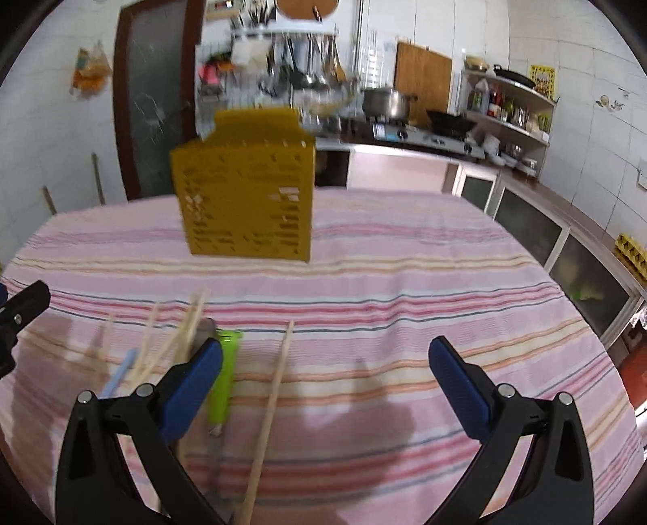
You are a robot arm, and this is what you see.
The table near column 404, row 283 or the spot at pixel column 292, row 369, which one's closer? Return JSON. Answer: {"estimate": "spot at pixel column 292, row 369"}
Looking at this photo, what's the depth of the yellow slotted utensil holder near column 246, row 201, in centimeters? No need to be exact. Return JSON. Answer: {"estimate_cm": 25}
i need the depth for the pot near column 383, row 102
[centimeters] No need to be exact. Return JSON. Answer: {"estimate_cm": 98}
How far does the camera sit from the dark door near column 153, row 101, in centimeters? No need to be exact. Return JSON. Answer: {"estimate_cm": 103}
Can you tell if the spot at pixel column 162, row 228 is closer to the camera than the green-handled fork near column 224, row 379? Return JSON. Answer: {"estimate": false}
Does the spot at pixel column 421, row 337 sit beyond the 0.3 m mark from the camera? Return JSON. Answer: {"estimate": false}
